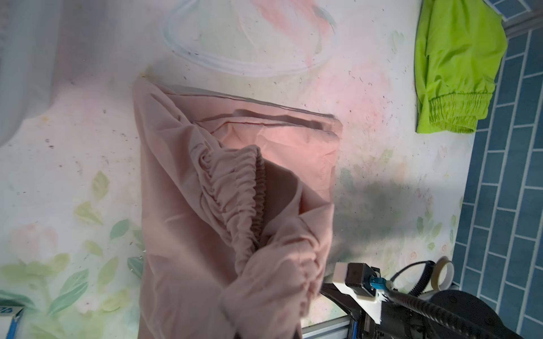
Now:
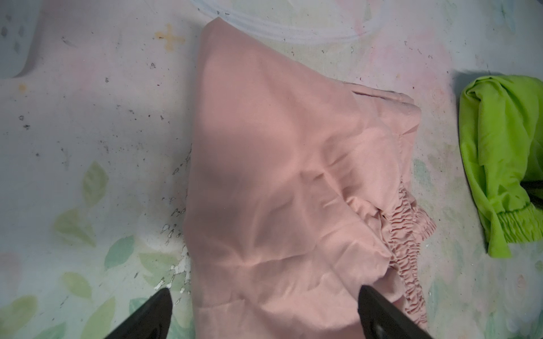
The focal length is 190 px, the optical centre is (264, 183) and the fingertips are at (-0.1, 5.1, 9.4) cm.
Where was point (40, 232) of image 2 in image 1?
[67, 215]
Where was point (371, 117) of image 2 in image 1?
[298, 145]
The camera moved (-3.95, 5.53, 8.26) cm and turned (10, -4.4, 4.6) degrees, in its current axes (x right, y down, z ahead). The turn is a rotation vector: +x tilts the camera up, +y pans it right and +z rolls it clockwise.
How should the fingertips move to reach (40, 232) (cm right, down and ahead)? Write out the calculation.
Match in image 1: (67, 215)
Lens distortion: small
With the camera's turn undone = (67, 215) rotated by (-10, 4.4, -4.6) degrees = (91, 262)
Shift in x = 91 - 40 = 51 px
Pixels from centre = 91 - 264 = -173 px
Depth = (focal length * move right - pixels from centre * move ahead) / shift = (190 * (-3.95) - (-173) * 8.26) / 51 = (-750.5 - (-1428.98)) / 51 = 678.48 / 51 = 13.3 cm
Right of the camera: about -15.7 cm
Down from the camera: about 3.1 cm
From the fingertips = (right, down, depth) - fingertips = (-15.7, 3.1, 13.3) - (-0.1, 5.1, 9.4) = (-15.6, -2.0, 3.9) cm
Between the fingers? no
